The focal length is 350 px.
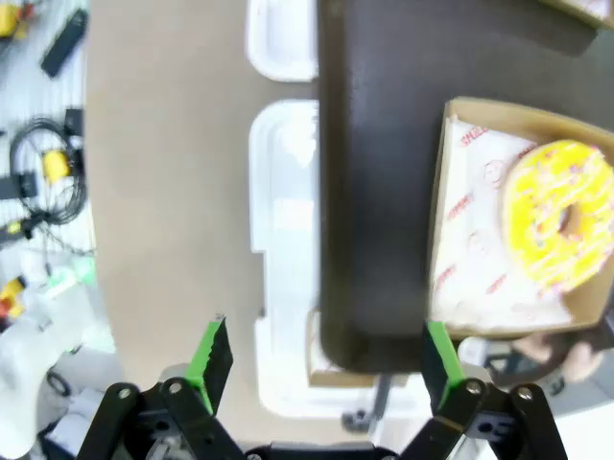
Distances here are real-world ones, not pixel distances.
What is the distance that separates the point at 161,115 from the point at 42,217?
421mm

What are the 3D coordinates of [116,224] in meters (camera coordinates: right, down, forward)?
(-0.274, -0.017, 0.447)

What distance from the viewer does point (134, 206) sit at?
437 mm

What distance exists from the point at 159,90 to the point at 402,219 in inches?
13.62

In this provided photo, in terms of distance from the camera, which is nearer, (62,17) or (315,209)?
(315,209)

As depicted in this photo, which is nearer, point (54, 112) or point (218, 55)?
point (218, 55)

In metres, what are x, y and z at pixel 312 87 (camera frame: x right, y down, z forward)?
(0.005, -0.174, 0.383)

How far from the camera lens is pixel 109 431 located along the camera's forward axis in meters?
0.068

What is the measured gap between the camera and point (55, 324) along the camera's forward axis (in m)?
0.519

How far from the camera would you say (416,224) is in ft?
0.770

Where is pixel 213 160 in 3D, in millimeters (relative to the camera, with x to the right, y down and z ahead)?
(-118, -95, 415)

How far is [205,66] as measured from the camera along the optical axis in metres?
0.380

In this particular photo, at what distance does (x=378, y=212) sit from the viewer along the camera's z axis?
23.3cm

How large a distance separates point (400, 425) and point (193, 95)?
2.026ft

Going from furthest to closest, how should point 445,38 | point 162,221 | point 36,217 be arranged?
point 36,217, point 162,221, point 445,38

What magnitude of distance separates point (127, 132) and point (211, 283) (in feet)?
0.779

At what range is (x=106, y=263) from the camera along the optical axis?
1.530 feet

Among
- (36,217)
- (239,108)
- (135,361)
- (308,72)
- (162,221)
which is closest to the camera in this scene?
(308,72)

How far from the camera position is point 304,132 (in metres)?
0.388

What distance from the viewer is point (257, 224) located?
0.411m

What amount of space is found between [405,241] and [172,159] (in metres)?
0.318

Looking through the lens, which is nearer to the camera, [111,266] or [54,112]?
[111,266]

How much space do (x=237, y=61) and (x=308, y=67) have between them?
0.296 feet
